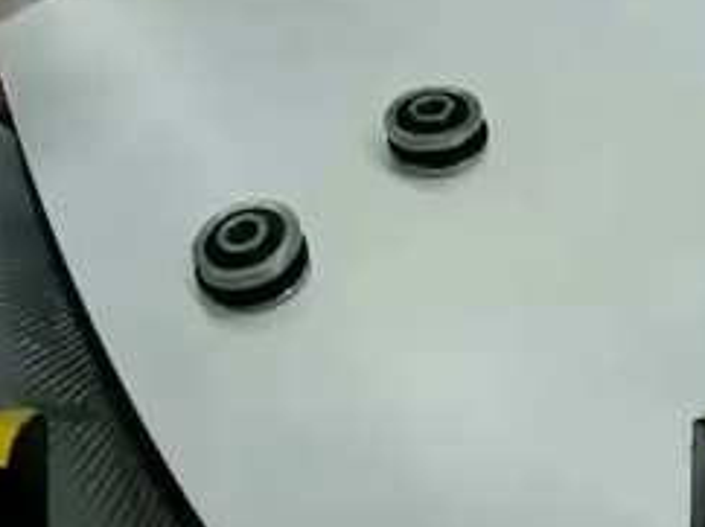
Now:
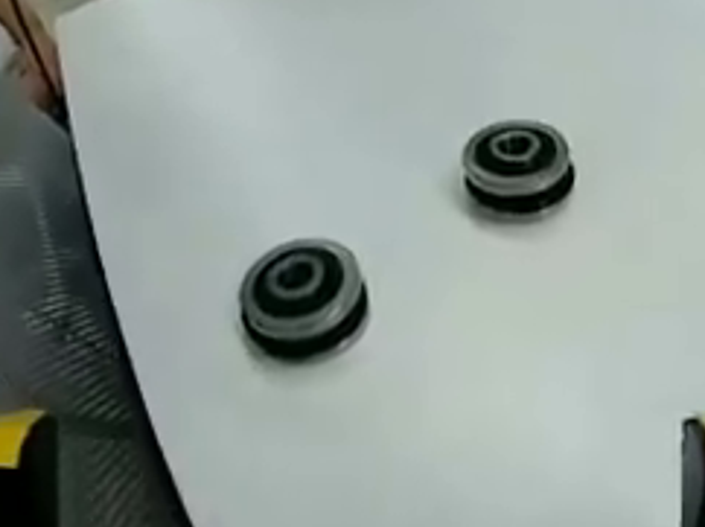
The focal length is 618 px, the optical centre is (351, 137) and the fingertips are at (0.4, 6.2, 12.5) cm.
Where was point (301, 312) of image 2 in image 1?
[248, 264]
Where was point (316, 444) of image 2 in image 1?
[271, 380]
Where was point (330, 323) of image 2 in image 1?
[274, 273]
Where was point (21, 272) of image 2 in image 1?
out of view
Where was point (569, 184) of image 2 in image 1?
[483, 139]
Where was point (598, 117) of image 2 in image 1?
[511, 87]
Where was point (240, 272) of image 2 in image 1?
[192, 232]
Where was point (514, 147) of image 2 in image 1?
[431, 108]
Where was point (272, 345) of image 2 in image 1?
[222, 295]
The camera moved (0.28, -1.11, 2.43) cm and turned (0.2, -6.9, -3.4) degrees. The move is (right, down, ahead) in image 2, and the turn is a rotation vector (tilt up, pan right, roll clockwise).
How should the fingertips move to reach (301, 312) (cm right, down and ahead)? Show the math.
Match in image 1: (248, 264)
Lens distortion: small
Corrected for the turn = (248, 264) rotated by (-0.2, 6.9, 3.4) degrees = (316, 260)
Parallax in y = 260 − 312 = -52 px
Pixels from centre = 260 − 137 = 123 px
Depth = (focal length × move down − pixels from centre × move ahead) ÷ parallax = (618 × (-1.11) − 123 × 2.43) ÷ (-52) = (-685.98 − 298.89) ÷ (-52) = -984.87 ÷ (-52) = 18.9 cm
Right of the camera ≈ -1.6 cm
Down from the camera ≈ 5.5 cm
Offset = (right, down, depth) − fingertips = (-1.6, 5.5, 18.9) − (0.4, 6.2, 12.5) = (-2.0, -0.7, 6.4) cm
Would closing now pinch that exact spot? no
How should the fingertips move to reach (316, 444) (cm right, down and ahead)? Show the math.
Match in image 1: (271, 380)
Lens distortion: too large to triangulate
Depth ≈ 16.7 cm
Right of the camera ≈ -1.0 cm
Down from the camera ≈ 9.1 cm
Offset = (right, down, depth) − fingertips = (-1.0, 9.1, 16.7) − (0.4, 6.2, 12.5) = (-1.4, 2.9, 4.2) cm
Would closing now pinch that exact spot? no
